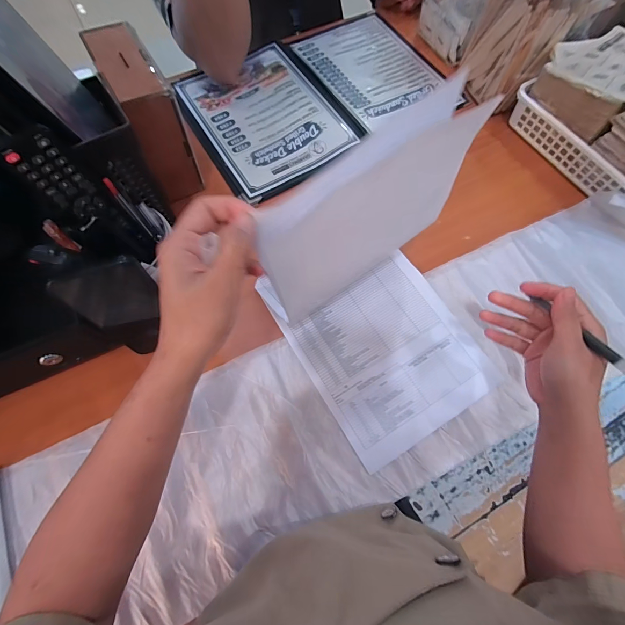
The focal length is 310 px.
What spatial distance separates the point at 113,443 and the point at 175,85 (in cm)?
64.5

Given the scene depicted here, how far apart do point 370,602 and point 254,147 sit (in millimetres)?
594

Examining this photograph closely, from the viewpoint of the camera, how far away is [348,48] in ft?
2.147

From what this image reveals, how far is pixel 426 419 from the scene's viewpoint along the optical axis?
38.1 cm

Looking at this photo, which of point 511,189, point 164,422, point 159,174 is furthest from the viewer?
point 511,189

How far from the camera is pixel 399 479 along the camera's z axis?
1.174ft

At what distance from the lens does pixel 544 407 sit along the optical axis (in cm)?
29.2

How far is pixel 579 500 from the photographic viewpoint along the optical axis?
266 millimetres

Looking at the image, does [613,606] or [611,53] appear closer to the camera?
[613,606]

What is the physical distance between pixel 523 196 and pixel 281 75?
47.7 centimetres

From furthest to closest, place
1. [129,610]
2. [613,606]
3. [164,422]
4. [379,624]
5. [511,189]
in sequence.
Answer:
[511,189], [129,610], [613,606], [164,422], [379,624]

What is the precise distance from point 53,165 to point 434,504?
1.385m

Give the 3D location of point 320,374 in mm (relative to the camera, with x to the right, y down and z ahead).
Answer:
(10, 82, 402)

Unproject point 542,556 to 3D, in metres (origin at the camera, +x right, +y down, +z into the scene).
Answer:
(0.220, 0.235, 0.289)

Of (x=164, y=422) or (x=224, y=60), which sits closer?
(x=164, y=422)

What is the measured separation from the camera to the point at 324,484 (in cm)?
35.2

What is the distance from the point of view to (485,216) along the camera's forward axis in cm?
50.3

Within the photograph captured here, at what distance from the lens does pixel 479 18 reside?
1.784 feet

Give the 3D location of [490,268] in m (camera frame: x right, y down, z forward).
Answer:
(0.260, -0.063, 0.460)

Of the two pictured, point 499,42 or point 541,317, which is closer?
point 541,317

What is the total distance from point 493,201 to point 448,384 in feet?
1.040

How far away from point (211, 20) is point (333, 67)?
0.239 m

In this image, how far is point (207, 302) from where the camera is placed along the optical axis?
0.648 ft
